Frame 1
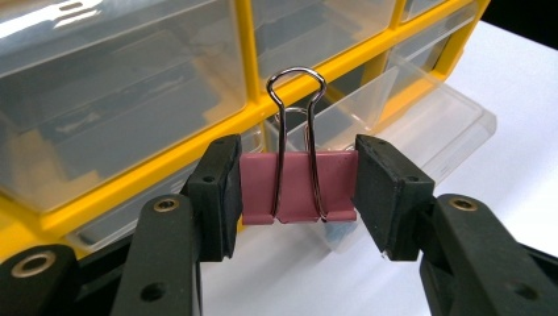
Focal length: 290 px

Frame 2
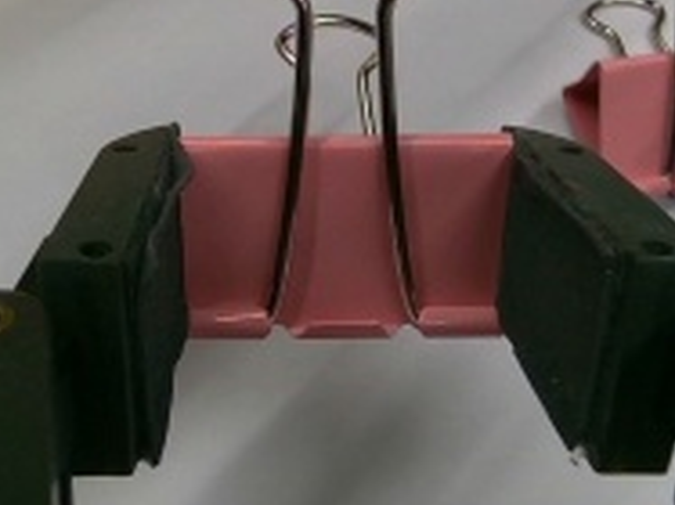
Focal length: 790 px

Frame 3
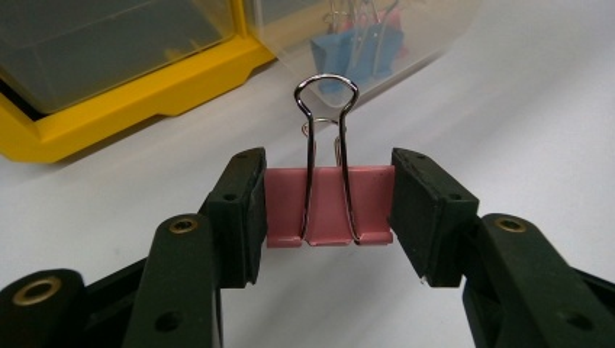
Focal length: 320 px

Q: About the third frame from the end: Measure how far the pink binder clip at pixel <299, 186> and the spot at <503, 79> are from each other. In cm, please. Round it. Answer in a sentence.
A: The distance separating the pink binder clip at pixel <299, 186> and the spot at <503, 79> is roughly 39 centimeters.
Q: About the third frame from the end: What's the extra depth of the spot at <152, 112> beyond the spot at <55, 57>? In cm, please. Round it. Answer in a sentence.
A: Depth-wise, the spot at <152, 112> exceeds the spot at <55, 57> by 4 centimeters.
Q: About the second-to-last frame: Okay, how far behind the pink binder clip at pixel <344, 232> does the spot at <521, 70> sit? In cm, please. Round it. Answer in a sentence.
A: Seen from the camera, the spot at <521, 70> lies further off than the pink binder clip at pixel <344, 232> by about 8 centimeters.
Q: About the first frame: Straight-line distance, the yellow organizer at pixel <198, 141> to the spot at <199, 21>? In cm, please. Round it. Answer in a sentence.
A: Taking depth into account, the yellow organizer at pixel <198, 141> and the spot at <199, 21> are 6 centimeters apart.
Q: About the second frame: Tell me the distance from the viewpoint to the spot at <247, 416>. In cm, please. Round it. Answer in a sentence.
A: The spot at <247, 416> lies at roughly 13 centimeters from the camera.
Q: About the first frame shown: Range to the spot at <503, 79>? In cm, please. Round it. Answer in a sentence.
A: Looking through the camera, the spot at <503, 79> is about 35 centimeters away.
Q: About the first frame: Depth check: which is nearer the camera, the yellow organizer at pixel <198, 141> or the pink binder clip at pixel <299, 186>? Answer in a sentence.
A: Of the yellow organizer at pixel <198, 141> and the pink binder clip at pixel <299, 186>, nearest the camera position is the pink binder clip.
